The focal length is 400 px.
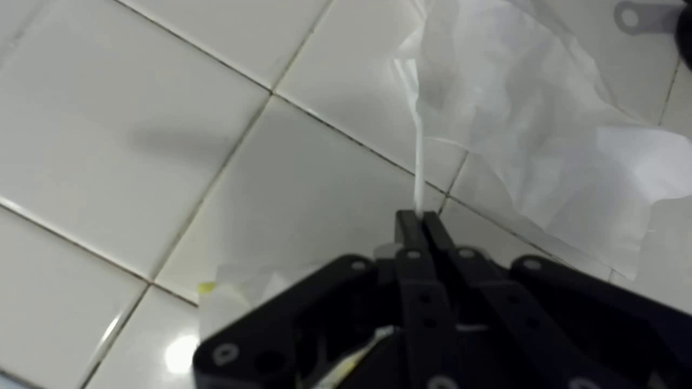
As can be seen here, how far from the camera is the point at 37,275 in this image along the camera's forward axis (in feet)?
0.565

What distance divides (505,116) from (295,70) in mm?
120

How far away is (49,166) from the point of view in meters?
0.180

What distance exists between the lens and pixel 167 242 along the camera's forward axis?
7.31 inches

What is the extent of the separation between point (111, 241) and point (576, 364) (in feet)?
0.605

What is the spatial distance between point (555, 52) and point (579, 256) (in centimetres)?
12.0

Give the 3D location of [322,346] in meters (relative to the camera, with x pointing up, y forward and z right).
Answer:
(-0.041, 0.106, -0.007)

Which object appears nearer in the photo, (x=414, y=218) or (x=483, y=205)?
(x=414, y=218)

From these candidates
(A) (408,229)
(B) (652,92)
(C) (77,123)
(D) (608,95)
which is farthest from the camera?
(B) (652,92)

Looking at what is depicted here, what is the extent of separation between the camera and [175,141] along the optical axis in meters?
0.194

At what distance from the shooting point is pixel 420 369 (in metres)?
0.073

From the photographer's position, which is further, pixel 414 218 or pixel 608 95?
pixel 608 95

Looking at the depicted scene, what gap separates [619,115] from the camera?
0.236 metres

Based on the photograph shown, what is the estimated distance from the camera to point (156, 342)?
0.178 metres

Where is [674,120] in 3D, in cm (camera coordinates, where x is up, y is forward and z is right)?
(5.0, 26.8, 22.1)

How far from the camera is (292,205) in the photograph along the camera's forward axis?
0.201 m

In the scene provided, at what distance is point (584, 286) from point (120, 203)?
0.188 metres

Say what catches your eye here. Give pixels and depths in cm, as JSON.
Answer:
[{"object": "thin white knife", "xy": [419, 162], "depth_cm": 20.6}, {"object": "crumpled white paper", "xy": [541, 123], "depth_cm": 23.2}]
